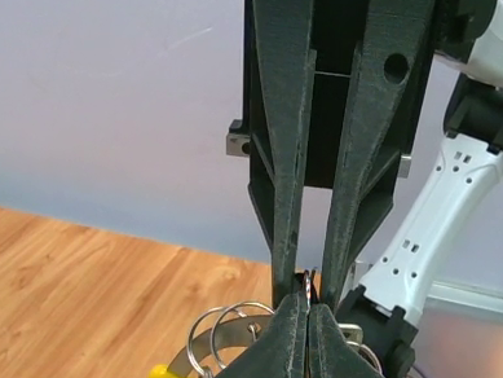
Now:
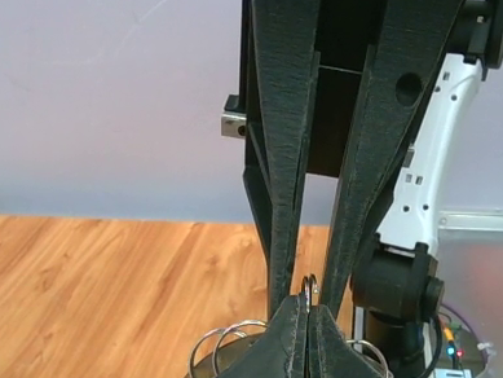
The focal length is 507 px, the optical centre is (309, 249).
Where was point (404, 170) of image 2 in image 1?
[403, 233]
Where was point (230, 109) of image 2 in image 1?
moved
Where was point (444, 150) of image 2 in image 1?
[439, 223]
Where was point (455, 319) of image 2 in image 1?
out of view
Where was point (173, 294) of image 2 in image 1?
[150, 314]
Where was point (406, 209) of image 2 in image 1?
[395, 271]
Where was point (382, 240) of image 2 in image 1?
[365, 294]
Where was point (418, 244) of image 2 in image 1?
[396, 307]
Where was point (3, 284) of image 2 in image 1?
out of view
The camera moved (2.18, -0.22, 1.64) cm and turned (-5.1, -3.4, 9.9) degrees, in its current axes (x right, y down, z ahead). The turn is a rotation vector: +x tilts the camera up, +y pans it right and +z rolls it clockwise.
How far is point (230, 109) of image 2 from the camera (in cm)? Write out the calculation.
In image 1: it moved, so can't triangulate
Estimated depth ~ 20.3 cm
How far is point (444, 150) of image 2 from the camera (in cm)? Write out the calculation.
In image 1: (439, 223)
Lens distortion: small
With the camera's turn undone = (439, 223) rotated by (5.1, 3.4, -9.9) degrees = (462, 151)
Disparity in x = 462 - 444 = 18 px
Pixels from centre = 462 - 309 = 153 px
Depth = (focal length * move right - pixels from centre * move ahead) / disparity = (507 * 2.18 - 153 * 1.64) / 18 = (1105.26 - 250.92) / 18 = 854.34 / 18 = 47.5 cm
